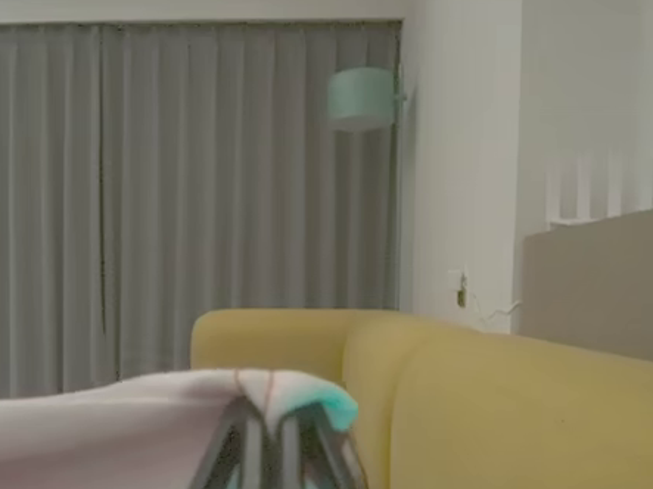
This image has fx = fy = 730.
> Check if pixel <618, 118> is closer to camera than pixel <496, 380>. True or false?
false
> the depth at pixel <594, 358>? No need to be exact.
about 0.9 m
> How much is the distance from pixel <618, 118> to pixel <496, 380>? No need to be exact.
about 1.1 m
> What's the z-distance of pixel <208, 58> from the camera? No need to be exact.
about 3.7 m
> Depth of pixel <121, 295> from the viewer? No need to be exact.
about 3.6 m
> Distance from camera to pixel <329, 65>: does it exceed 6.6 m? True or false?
false
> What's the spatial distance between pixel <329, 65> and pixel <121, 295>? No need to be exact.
about 1.5 m
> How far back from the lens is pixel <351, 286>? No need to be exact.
about 3.7 m
